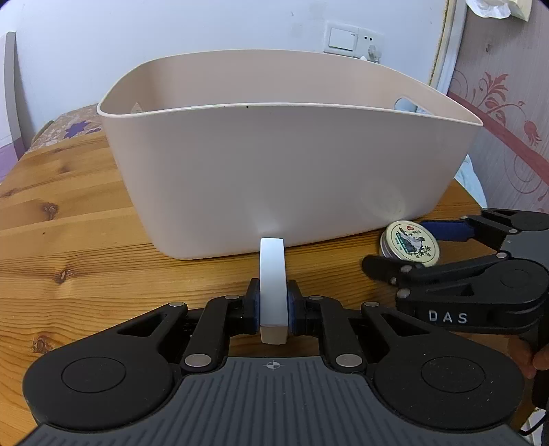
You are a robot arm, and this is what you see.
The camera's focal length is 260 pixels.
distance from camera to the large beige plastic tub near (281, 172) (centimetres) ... 12.5
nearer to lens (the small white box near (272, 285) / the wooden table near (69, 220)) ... small white box
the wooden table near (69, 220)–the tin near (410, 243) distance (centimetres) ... 32.3
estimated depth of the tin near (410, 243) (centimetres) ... 18.6
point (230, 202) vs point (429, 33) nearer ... point (230, 202)
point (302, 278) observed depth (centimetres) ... 18.1
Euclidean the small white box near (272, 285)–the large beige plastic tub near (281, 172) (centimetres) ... 5.9
